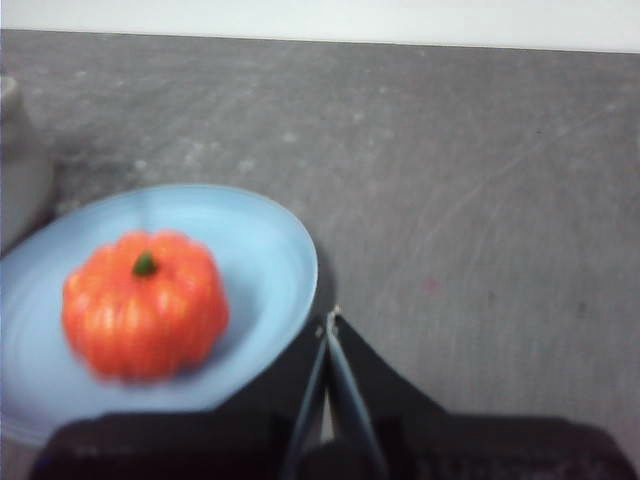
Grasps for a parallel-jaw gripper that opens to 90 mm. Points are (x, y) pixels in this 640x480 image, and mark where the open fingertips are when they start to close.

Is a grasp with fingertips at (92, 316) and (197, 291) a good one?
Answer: No

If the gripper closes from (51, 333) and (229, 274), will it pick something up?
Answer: Yes

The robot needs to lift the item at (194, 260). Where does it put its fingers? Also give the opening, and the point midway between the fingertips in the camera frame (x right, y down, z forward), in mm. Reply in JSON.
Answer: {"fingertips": [[52, 339], [228, 271]], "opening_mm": 90, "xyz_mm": [-95, 34, 237]}

